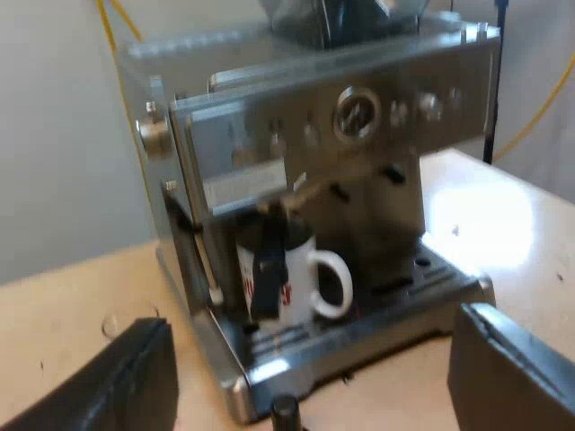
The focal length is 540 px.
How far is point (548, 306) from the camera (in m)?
0.645
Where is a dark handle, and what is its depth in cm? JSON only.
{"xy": [267, 269], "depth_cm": 41.9}
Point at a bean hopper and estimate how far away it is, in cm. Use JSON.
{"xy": [342, 18], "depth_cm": 47.9}
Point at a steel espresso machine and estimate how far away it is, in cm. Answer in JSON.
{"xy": [323, 144], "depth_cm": 45.1}
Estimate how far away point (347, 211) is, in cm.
63.1
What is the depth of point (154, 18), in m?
1.138
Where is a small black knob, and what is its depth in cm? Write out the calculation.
Position in the image: (285, 411)
Opposite edges: (271, 416), (299, 412)
Size in pixels = sqrt((299 - 271)**2 + (416 - 412)**2) = 28 px
Real size ~ 2.4 cm
Depth = focal length * real size / size in pixels = 540 * 2.4 / 28 = 46.3 cm
